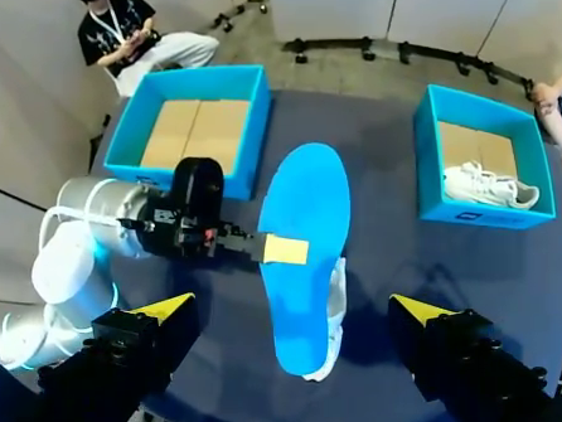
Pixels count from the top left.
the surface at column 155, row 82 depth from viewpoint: 65cm
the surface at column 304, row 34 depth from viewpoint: 158cm
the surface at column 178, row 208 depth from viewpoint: 25cm
